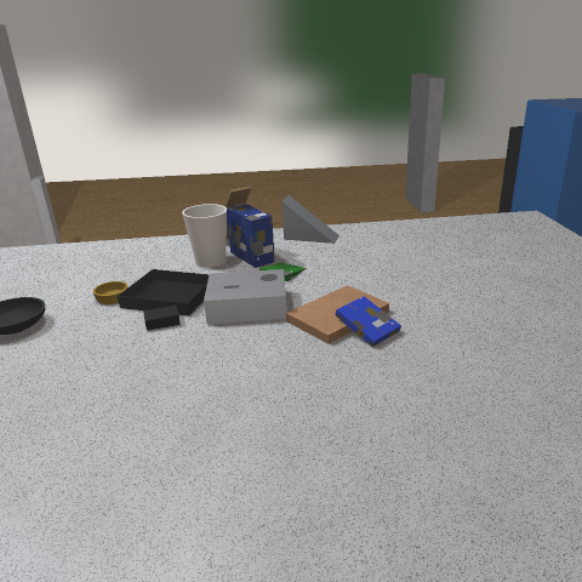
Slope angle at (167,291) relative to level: 0°
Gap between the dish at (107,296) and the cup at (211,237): 132 millimeters
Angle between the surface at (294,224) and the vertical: 0°
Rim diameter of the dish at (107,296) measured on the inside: 45 millimeters
